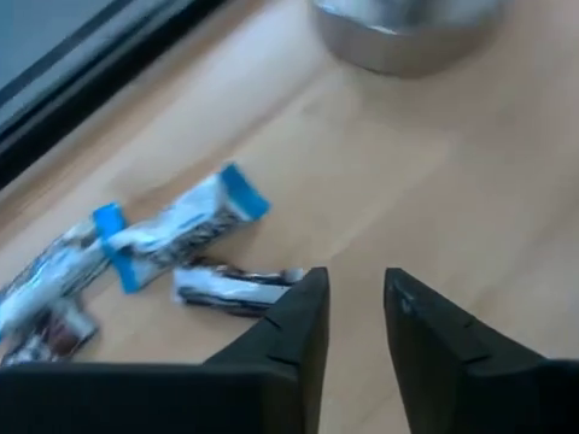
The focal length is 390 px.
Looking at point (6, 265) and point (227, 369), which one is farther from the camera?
point (6, 265)

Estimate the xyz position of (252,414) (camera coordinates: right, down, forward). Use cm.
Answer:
(-0.3, 1.8, 3.6)

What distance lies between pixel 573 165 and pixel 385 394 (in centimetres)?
15.1

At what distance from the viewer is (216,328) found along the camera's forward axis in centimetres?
20.9

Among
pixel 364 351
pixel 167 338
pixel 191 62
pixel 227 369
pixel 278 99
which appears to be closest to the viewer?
pixel 227 369

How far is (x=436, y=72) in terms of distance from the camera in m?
0.224

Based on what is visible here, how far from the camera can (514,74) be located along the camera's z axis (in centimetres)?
21.2

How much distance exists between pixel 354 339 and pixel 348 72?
156 millimetres

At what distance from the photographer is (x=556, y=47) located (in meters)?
0.211

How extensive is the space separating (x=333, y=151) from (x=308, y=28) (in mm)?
92

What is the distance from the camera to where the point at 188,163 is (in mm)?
245

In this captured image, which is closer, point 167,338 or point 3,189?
point 167,338

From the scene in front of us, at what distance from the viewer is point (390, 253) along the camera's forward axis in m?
0.199

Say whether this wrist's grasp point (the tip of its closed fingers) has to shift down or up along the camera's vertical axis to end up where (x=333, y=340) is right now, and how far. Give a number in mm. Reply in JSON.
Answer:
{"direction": "down", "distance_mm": 42}

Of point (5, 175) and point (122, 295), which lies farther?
point (5, 175)

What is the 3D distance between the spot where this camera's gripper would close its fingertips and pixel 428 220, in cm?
10.7

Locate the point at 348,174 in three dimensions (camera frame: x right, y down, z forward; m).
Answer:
(0.033, -0.024, 0.218)

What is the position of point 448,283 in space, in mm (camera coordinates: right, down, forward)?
(79, 33, 187)

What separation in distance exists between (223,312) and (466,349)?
16.5cm

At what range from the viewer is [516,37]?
21.9 cm

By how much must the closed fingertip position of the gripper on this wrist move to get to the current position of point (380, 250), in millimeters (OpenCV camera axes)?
(28, -3, 93)

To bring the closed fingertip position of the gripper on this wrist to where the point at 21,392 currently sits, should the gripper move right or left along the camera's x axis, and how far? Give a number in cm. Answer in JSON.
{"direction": "left", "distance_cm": 4.4}

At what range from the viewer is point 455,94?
21.7 centimetres

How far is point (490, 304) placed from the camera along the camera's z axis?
0.180 meters

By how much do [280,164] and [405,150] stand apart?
0.237ft

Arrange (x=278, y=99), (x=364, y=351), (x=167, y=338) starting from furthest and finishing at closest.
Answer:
1. (x=278, y=99)
2. (x=167, y=338)
3. (x=364, y=351)

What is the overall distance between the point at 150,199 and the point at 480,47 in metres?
0.216
